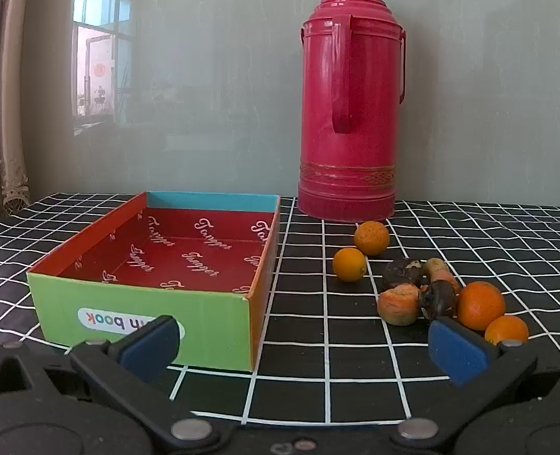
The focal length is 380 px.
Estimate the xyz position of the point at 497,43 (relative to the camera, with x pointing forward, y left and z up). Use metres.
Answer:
(0.561, -0.393, 0.341)

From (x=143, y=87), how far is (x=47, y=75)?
238 millimetres

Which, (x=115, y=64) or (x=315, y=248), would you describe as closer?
(x=315, y=248)

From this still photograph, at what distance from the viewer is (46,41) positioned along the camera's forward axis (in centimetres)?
62.3

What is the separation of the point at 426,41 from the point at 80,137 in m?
0.672

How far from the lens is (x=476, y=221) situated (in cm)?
53.4

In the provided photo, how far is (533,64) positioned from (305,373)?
2.279ft

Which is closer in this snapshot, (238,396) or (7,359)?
(7,359)

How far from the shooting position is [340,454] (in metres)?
0.054

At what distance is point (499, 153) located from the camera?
0.620m

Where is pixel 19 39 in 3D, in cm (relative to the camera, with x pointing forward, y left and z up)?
(56.3, 52.3, 36.7)

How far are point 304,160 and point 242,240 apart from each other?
0.567 feet

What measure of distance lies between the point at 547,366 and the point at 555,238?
517 mm

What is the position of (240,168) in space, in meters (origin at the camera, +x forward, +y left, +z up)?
(0.669, 0.069, 0.104)

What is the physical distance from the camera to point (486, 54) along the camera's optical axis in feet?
1.874

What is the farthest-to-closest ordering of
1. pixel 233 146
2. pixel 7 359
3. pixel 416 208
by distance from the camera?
pixel 233 146 → pixel 416 208 → pixel 7 359

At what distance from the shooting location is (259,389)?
0.221m

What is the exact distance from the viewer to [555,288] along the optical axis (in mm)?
322

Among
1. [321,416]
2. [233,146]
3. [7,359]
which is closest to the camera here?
[7,359]

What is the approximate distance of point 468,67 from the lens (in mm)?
582

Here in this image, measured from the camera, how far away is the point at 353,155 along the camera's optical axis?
0.506 meters

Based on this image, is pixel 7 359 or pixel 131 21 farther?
pixel 131 21

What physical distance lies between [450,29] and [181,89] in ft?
1.609
